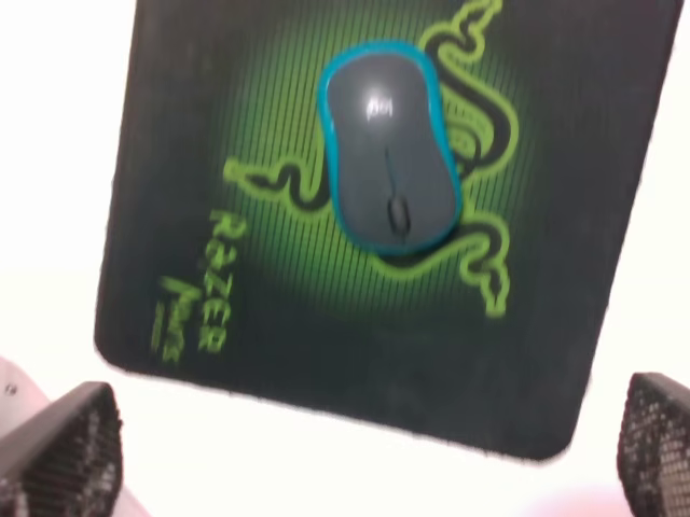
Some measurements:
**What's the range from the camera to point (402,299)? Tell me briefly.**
12.7 inches from the camera.

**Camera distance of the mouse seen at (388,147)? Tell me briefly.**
10.9 inches from the camera.

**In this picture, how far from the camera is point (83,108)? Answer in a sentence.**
The camera is 12.7 inches from point (83,108).

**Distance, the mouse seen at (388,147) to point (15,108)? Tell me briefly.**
Around 7.4 inches, point to point.

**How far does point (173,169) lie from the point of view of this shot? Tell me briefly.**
Roughly 12.6 inches from the viewpoint.

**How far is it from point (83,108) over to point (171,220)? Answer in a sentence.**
It comes to 2.7 inches.

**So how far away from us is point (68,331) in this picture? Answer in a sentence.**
It's roughly 13.4 inches from the lens.

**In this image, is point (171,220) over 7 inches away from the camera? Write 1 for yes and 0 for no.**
1

